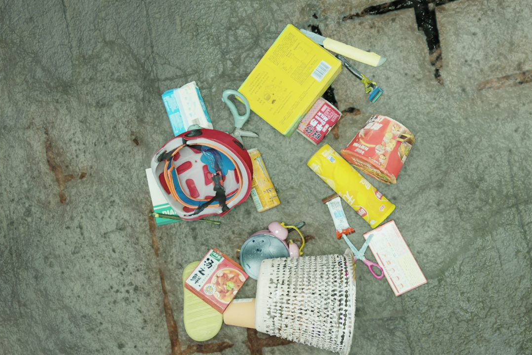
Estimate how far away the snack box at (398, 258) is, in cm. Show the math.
Edge pixels: (377, 227), (411, 289)
Actual size parallel to the image plane ≈ 16.2 cm
Size in the image = sqrt((411 - 377)^2 + (289 - 227)^2) = 71 px
Focal length ≈ 450 px
Distance from the camera = focal length * actual size / size in the image = 450 * 16.2 / 71 = 102.7 cm
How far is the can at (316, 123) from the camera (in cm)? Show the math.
Edge pixels: (332, 104), (305, 138)
Actual size parallel to the image plane ≈ 9.8 cm
Size in the image = sqrt((332 - 305)^2 + (138 - 104)^2) = 43 px
Distance from the camera = focal length * actual size / size in the image = 450 * 9.8 / 43 = 102.6 cm
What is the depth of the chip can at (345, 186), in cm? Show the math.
Edge pixels: (316, 151), (385, 218)
Actual size parallel to the image plane ≈ 21.8 cm
Size in the image = sqrt((385 - 316)^2 + (218 - 151)^2) = 96 px
Distance from the camera = focal length * actual size / size in the image = 450 * 21.8 / 96 = 102.2 cm
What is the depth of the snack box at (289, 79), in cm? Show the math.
Edge pixels: (317, 44), (260, 117)
Actual size parallel to the image plane ≈ 21.7 cm
Size in the image = sqrt((317 - 260)^2 + (117 - 44)^2) = 93 px
Distance from the camera = focal length * actual size / size in the image = 450 * 21.7 / 93 = 105.0 cm
